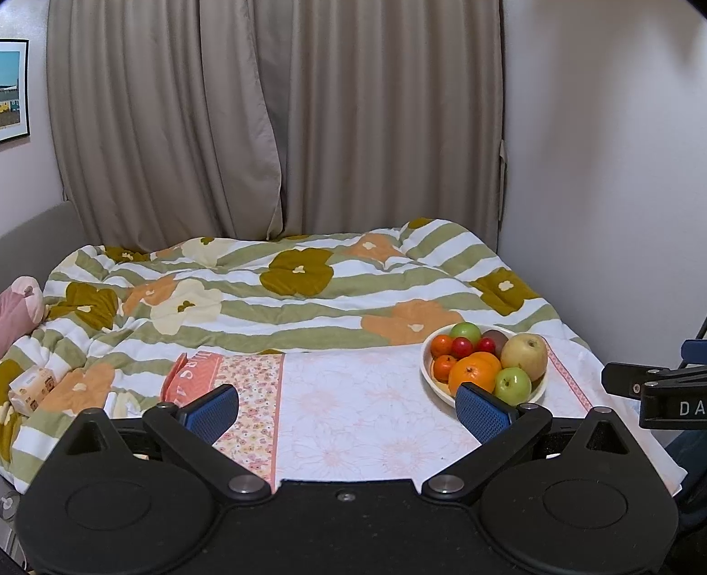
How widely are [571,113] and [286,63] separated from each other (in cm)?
112.5

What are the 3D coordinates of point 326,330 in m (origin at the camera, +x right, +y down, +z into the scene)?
(-0.070, 0.112, 0.878)

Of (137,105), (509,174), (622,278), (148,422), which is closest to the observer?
(148,422)

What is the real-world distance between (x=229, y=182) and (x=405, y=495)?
141.9 centimetres

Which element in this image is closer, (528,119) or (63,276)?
(63,276)

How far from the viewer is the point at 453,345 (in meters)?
0.481

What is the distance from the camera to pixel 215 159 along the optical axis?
50.34 inches

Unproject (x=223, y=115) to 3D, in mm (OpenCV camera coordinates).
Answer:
(-512, -698, 1157)

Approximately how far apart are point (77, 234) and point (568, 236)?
2.161 metres

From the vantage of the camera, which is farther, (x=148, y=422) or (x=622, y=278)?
(x=622, y=278)

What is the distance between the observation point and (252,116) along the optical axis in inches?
44.47

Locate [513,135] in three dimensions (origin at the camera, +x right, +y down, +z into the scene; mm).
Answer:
(721, -696, 1303)

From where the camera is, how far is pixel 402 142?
1.393 metres

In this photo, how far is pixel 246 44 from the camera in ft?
3.329

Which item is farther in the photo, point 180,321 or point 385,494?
point 180,321

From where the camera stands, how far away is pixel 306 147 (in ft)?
4.404

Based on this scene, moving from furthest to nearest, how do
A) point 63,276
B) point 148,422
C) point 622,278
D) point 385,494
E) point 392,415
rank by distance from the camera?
point 63,276, point 622,278, point 392,415, point 148,422, point 385,494

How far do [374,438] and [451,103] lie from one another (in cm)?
143.4

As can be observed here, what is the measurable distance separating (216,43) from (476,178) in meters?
1.316

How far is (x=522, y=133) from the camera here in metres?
1.226

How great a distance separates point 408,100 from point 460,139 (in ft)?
0.977

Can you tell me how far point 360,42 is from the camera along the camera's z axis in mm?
1141

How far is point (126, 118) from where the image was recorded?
45.19 inches
